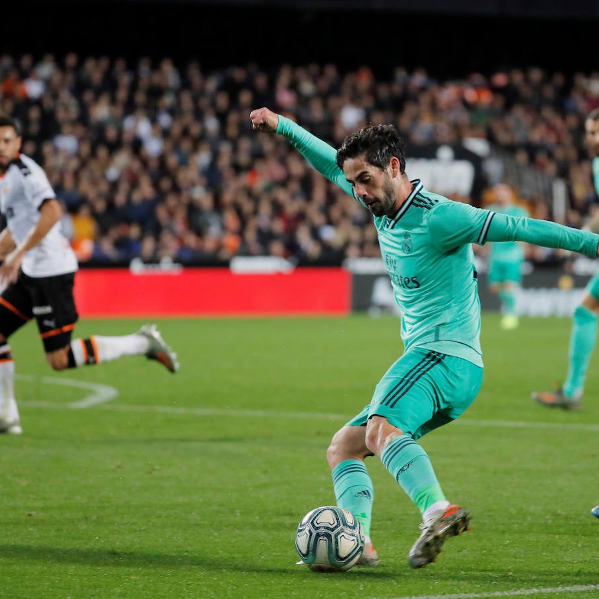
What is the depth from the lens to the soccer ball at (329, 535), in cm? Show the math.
Opposite edges: (294, 539), (364, 539)
True span across the view ≈ 27.5 cm
Span in pixels = 364 − 294 = 70 px
Focal length ≈ 2380 px
Distance from the camera = focal length × true span / span in pixels = 2380 × 27.5 / 70 = 935.0 cm
